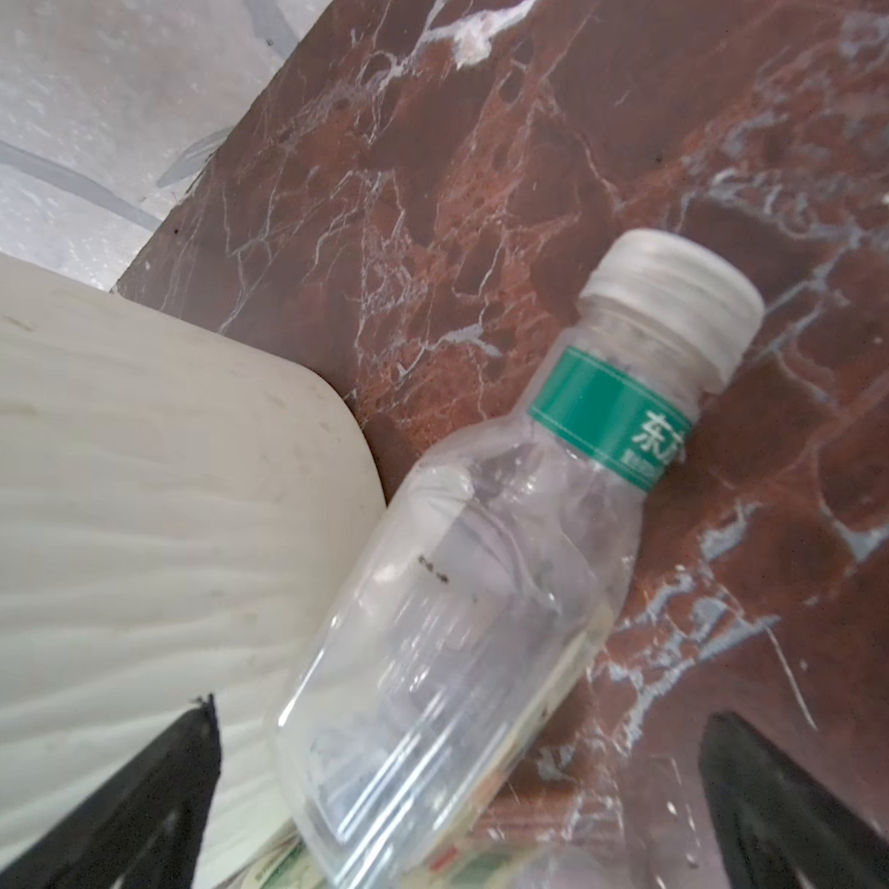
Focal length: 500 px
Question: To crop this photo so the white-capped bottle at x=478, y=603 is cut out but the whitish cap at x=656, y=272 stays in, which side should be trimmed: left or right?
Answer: left

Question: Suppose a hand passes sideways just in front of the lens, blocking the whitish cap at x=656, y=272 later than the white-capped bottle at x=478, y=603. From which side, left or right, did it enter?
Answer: left

